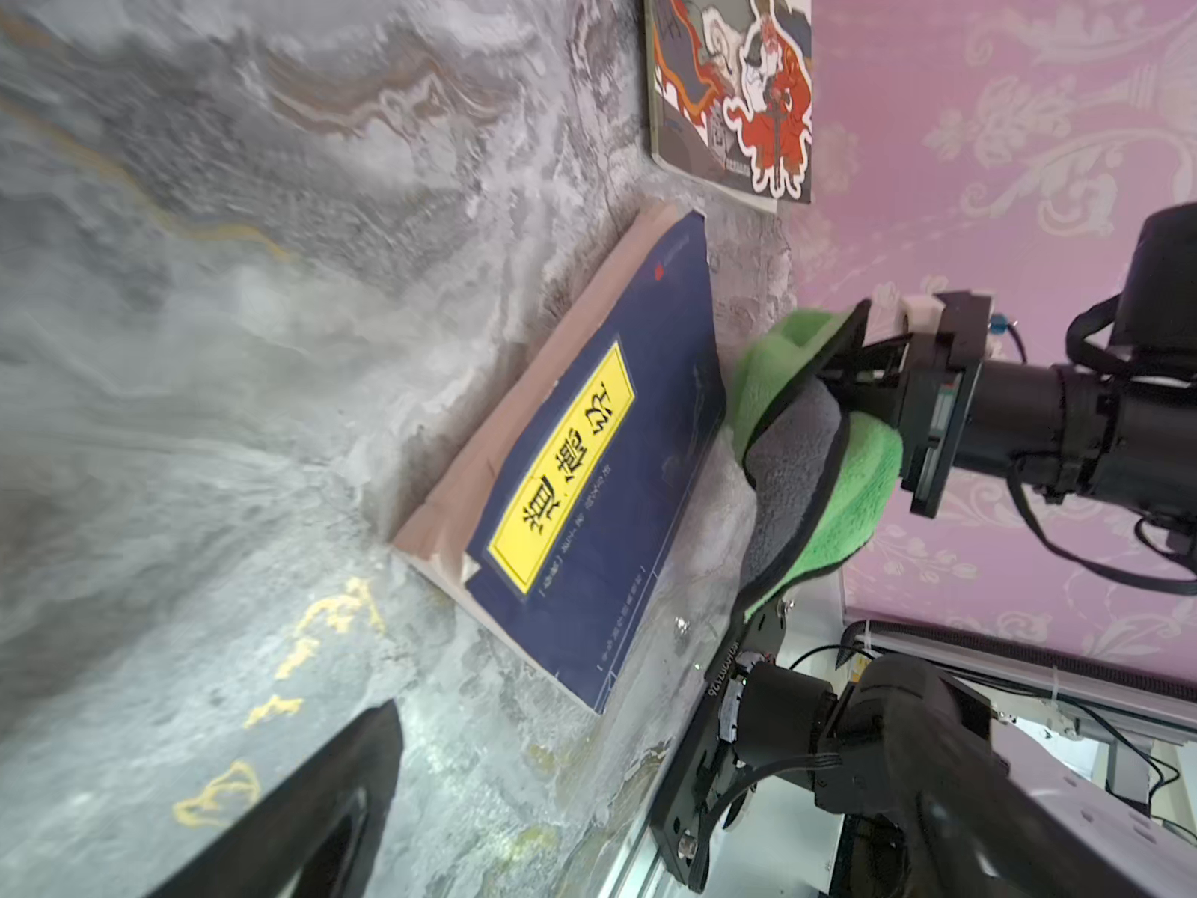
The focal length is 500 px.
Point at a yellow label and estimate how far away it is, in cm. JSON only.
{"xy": [556, 478], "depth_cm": 19.2}
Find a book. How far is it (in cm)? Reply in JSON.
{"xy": [542, 528], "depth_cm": 18.8}
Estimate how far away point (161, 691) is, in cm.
11.9
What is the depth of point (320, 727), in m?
0.145
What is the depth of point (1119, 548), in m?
0.500
